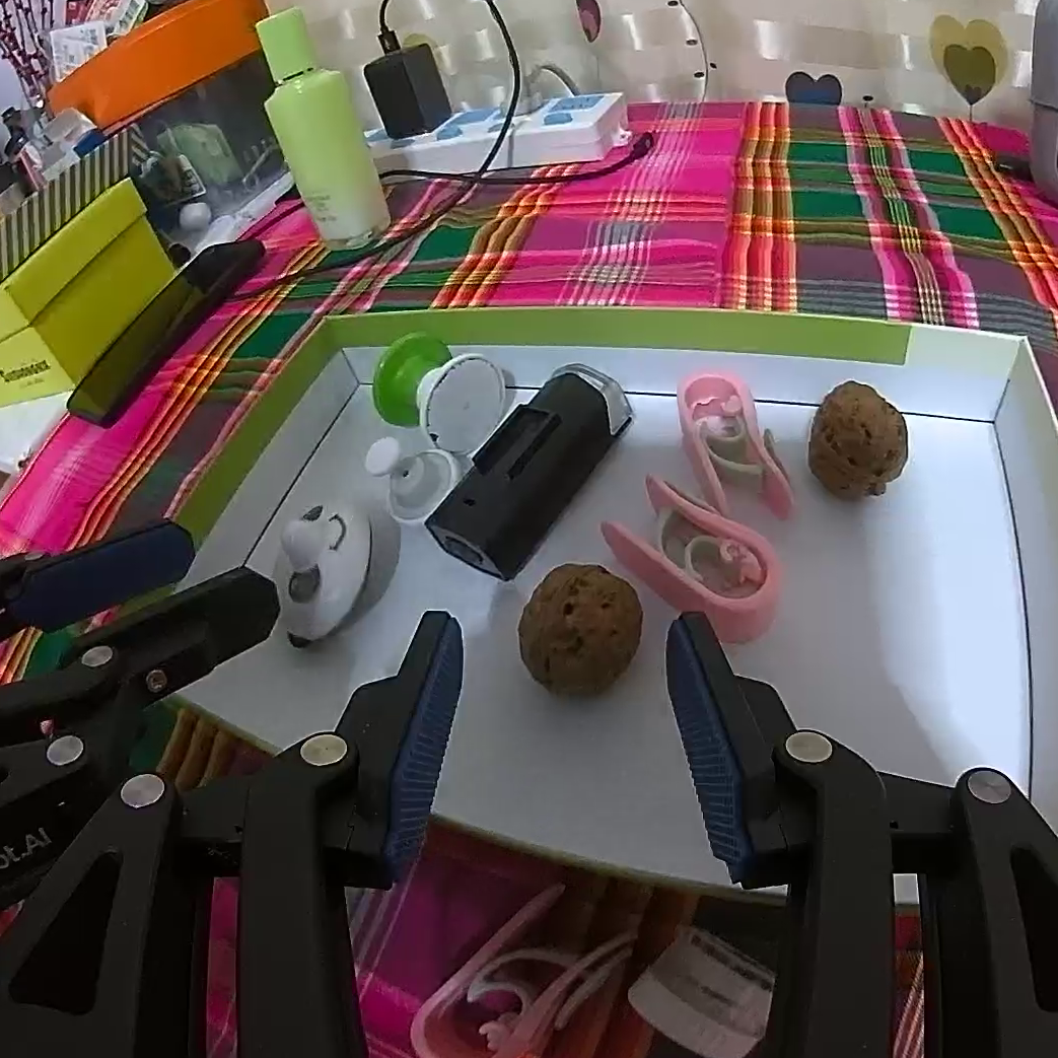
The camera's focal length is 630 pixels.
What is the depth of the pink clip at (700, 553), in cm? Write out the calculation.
Real span ≈ 2.4 cm
Edges: (667, 602), (725, 518)
Span in pixels = √((725 - 667)² + (602 - 518)²) = 102 px
Depth = focal length × real span / span in pixels = 630 × 2.4 / 102 = 14.8 cm
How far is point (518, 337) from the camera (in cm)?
19.9
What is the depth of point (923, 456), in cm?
16.1
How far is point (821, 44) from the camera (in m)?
0.35
